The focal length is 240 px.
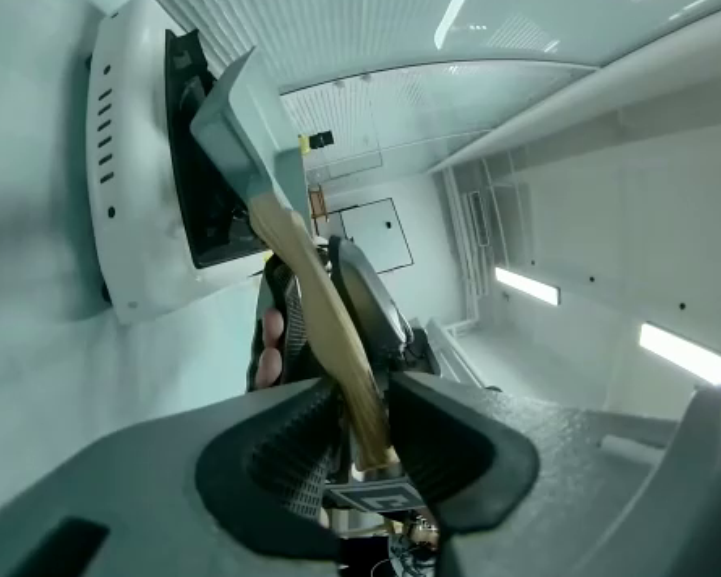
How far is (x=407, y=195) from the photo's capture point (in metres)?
3.468

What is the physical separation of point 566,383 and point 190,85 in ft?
12.809

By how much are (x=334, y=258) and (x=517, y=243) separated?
12.009 ft

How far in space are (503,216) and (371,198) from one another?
194.1 centimetres

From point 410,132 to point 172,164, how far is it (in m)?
1.614

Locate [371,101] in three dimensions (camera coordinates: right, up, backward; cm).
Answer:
(4.6, 78.3, -85.5)

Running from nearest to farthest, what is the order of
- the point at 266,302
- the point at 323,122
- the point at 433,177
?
the point at 266,302 → the point at 323,122 → the point at 433,177

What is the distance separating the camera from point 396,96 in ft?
2.797

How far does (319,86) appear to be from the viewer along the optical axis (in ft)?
2.185

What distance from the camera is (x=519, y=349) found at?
3.328 metres

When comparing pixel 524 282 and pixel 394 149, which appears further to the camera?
pixel 524 282

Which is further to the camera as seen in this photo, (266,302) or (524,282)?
(524,282)

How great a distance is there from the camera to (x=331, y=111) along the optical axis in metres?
0.868

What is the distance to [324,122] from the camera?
96.5cm

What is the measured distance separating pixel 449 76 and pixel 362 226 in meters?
2.746

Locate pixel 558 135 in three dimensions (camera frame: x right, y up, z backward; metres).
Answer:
(2.030, 1.509, -1.789)

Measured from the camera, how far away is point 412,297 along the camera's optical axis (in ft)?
12.959

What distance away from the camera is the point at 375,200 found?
3484mm

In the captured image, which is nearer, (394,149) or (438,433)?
(438,433)

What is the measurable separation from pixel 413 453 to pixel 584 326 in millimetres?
3288

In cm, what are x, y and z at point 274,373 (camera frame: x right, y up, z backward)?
(-4.4, -4.4, -12.1)

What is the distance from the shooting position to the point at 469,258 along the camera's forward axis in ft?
11.592

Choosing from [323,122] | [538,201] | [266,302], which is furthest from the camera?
[538,201]
